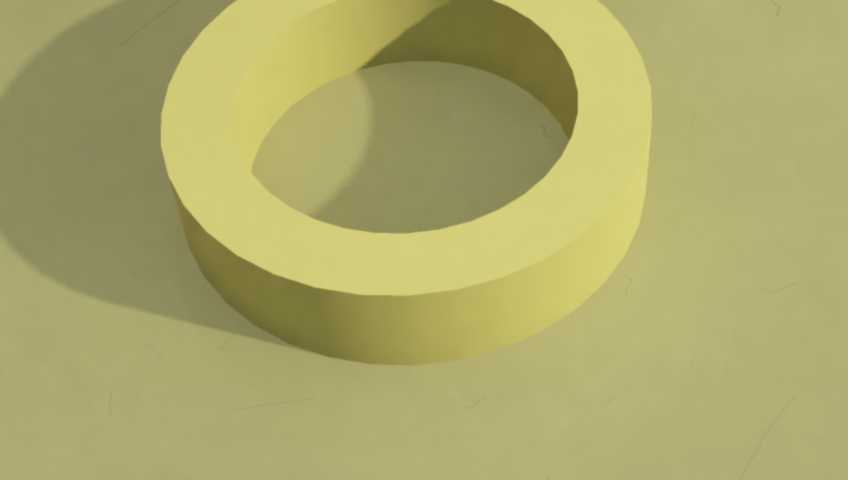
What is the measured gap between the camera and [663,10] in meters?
0.373

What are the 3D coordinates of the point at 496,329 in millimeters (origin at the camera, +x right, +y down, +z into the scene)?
(15, 18, 303)

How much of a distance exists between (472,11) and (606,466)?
4.64 inches

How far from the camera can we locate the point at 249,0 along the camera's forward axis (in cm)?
34.7

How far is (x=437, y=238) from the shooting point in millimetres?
298

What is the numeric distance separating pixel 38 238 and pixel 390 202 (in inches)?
3.18

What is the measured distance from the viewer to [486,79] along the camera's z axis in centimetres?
36.0

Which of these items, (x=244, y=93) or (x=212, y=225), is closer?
(x=212, y=225)

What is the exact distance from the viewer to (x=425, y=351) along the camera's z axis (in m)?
0.304

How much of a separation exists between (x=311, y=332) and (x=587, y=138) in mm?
71

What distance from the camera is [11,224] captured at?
1.112 ft

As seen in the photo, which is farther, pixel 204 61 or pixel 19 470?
pixel 204 61

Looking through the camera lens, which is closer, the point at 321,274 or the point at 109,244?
the point at 321,274

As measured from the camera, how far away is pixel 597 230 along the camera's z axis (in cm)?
30.1

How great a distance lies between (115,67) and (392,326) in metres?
0.119

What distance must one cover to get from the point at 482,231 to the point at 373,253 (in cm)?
2.3

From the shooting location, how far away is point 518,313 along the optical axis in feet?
0.991

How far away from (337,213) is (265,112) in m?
0.033

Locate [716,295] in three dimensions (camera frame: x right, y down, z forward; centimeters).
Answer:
(6.3, 1.2, 31.4)

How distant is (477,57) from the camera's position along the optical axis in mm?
360

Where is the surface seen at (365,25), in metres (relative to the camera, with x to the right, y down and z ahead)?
(-0.014, -0.052, 0.355)
